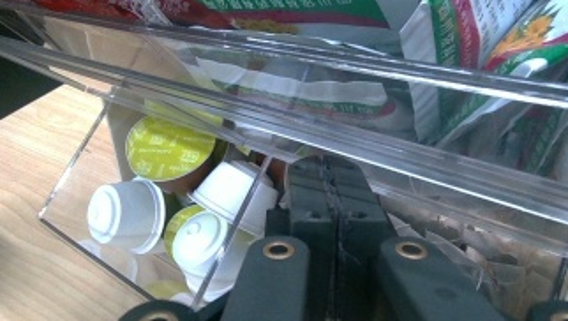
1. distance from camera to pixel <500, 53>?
93 millimetres
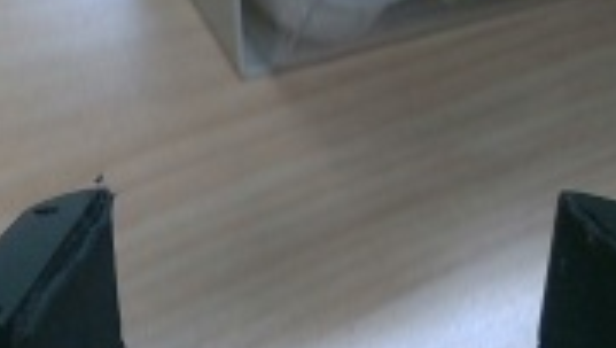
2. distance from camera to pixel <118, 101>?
230 millimetres
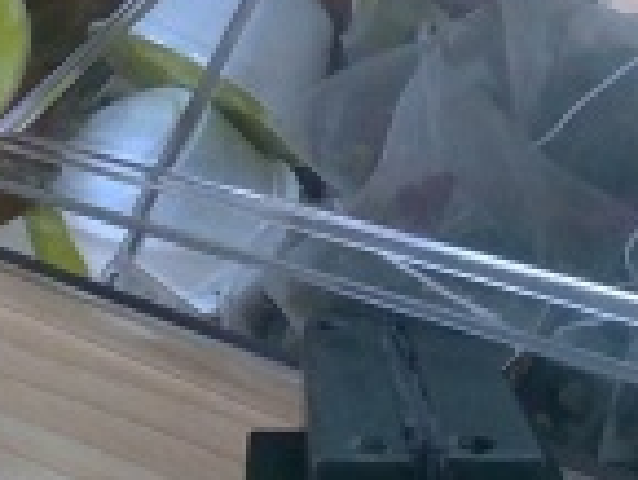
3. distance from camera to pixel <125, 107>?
186 millimetres
